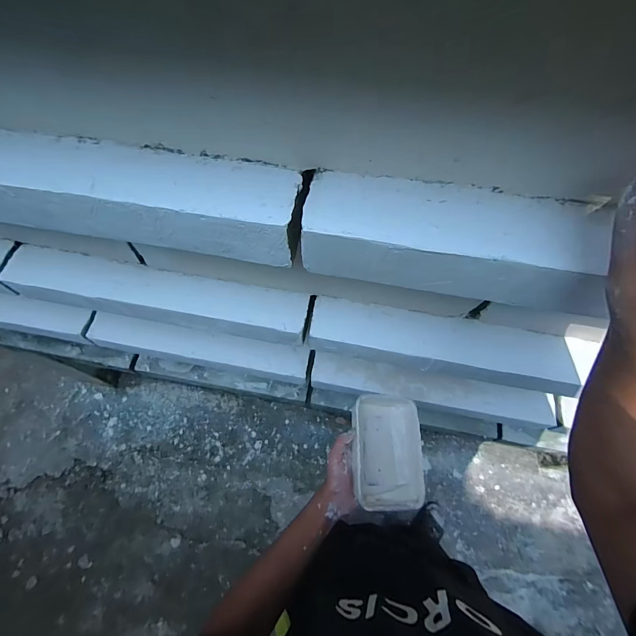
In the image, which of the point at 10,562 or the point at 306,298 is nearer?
the point at 306,298

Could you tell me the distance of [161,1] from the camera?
12.60 inches

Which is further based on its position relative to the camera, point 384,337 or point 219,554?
point 219,554

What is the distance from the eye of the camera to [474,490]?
1392mm

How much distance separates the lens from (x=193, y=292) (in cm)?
63.0

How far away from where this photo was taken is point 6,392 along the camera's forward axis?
1612mm

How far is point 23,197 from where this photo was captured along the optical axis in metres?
0.376

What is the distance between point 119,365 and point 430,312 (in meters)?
1.051

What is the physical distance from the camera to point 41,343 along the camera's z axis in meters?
1.152

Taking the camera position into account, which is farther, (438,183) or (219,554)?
(219,554)

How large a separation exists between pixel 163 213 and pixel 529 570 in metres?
1.709

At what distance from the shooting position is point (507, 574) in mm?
1262

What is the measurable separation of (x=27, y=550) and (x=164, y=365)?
3.224ft

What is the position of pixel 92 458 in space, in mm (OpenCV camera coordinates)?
(-989, 613, 1448)

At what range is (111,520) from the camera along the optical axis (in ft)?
4.374

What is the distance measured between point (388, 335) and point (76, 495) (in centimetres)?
156.5

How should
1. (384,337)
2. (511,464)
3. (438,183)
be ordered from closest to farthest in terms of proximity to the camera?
(438,183), (384,337), (511,464)

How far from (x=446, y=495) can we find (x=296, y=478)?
0.637 meters

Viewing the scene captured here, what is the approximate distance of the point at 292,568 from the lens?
1.512 ft

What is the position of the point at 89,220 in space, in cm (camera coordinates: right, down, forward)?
(-27.3, -11.6, 39.4)

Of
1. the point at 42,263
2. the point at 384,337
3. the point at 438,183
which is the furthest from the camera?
the point at 42,263

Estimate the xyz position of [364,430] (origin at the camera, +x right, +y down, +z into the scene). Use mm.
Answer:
(80, 191, 563)

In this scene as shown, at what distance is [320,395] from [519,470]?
3.304 ft
